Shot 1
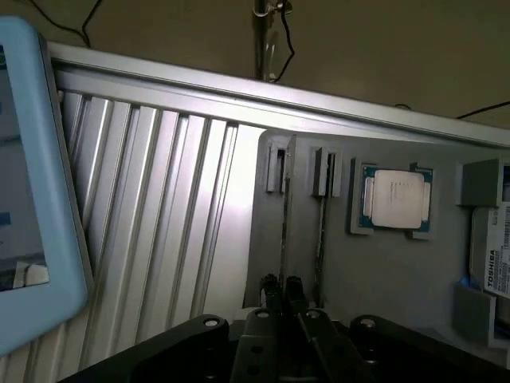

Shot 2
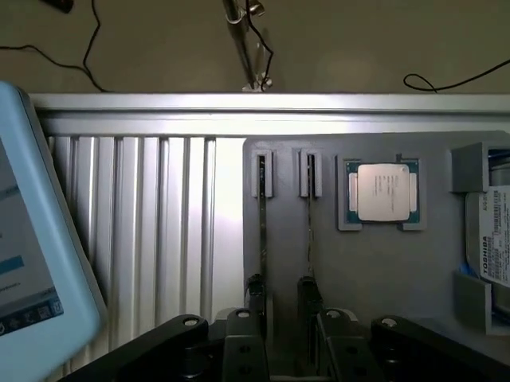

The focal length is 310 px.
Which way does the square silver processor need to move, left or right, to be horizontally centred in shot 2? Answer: left
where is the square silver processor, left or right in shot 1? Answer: right
